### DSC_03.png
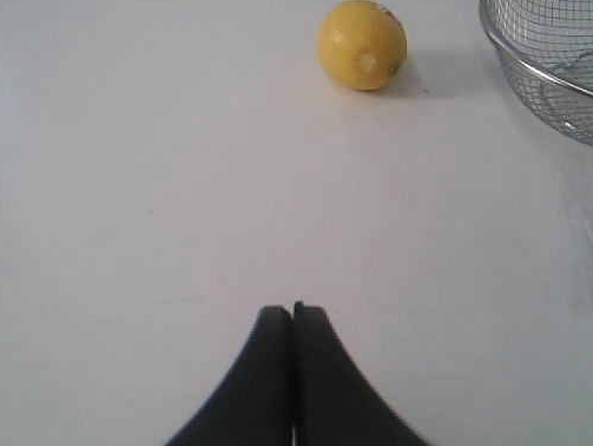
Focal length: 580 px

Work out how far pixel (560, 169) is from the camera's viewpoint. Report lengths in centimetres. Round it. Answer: About 35 centimetres
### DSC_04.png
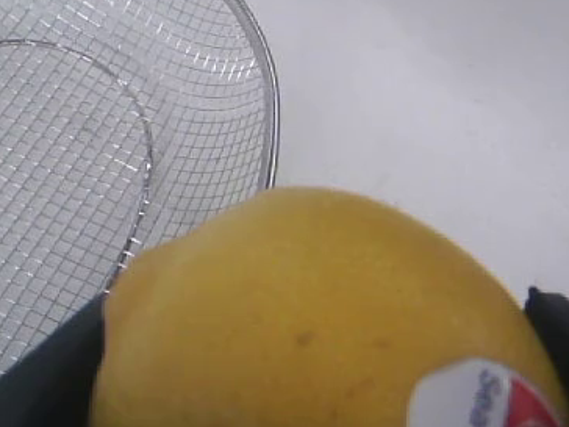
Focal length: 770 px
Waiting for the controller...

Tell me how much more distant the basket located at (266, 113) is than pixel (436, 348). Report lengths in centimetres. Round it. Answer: About 25 centimetres
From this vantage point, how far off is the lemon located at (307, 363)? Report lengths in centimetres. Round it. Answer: About 8 centimetres
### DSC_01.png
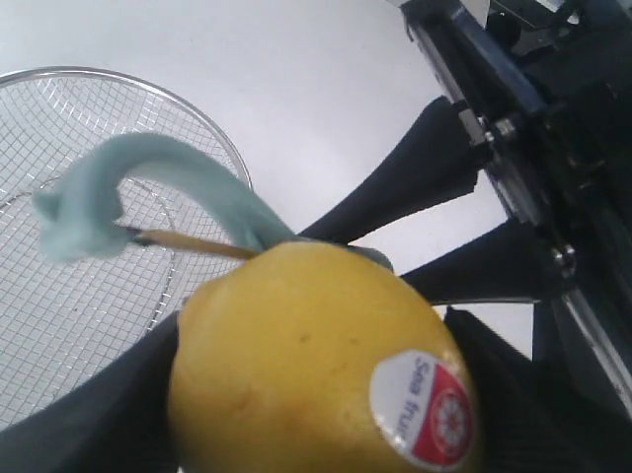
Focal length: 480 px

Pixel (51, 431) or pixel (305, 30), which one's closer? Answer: Pixel (51, 431)
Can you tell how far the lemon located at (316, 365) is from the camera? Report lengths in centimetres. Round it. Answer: About 8 centimetres
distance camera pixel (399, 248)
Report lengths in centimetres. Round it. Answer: About 46 centimetres
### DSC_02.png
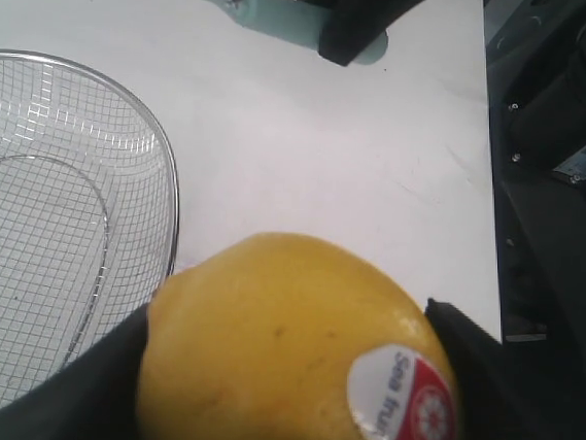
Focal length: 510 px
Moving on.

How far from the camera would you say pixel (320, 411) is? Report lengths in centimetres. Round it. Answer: About 8 centimetres
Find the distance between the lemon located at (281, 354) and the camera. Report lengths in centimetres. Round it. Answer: About 8 centimetres
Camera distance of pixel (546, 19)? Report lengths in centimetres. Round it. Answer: About 112 centimetres
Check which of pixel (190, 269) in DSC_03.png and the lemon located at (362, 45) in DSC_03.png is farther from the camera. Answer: The lemon located at (362, 45) in DSC_03.png
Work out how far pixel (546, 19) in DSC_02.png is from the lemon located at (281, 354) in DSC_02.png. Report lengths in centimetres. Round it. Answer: About 127 centimetres
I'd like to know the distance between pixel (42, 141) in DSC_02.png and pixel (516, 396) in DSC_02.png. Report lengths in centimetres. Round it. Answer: About 37 centimetres
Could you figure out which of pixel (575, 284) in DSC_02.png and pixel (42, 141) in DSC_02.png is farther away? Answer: Pixel (575, 284) in DSC_02.png
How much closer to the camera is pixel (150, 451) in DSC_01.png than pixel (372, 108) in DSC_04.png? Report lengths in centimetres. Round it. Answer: 36 centimetres
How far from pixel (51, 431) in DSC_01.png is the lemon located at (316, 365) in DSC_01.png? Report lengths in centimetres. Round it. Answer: About 4 centimetres
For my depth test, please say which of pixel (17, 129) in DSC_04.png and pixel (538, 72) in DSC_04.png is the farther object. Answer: Pixel (538, 72) in DSC_04.png
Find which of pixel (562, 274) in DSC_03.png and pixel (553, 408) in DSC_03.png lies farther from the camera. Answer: Pixel (562, 274) in DSC_03.png
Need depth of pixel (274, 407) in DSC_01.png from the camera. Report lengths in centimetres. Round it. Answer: About 7 centimetres
